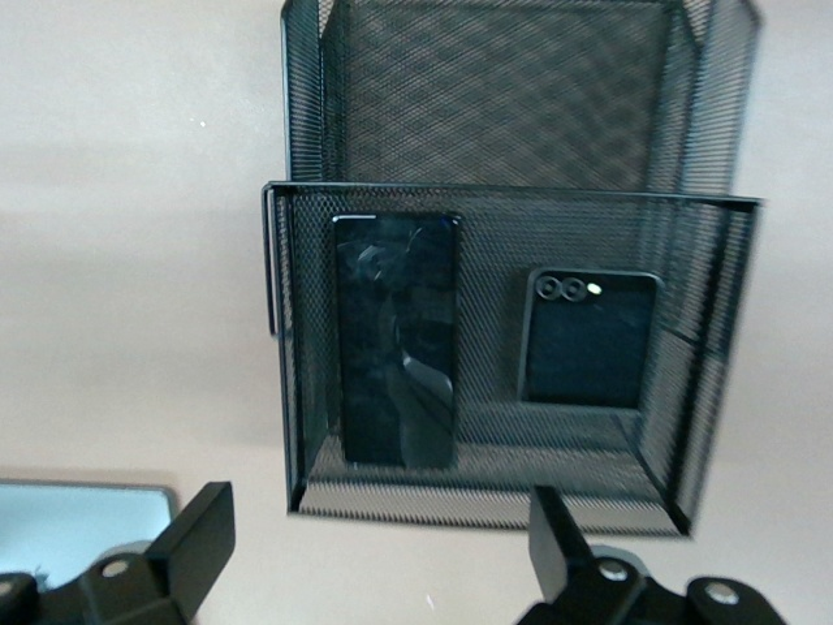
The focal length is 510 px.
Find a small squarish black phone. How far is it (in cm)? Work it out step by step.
Pixel: (586, 337)
Edges: (582, 405), (594, 274)
Span in the image = sqrt((594 - 582)**2 + (405 - 274)**2) = 132 px
Real span ~ 7.7 cm
Depth = focal length * real span / span in the image = 510 * 7.7 / 132 = 29.8 cm
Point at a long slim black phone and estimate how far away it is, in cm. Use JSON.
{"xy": [396, 339], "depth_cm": 29.0}
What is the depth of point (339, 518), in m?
0.306
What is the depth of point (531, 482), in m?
0.334
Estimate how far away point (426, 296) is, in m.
0.282
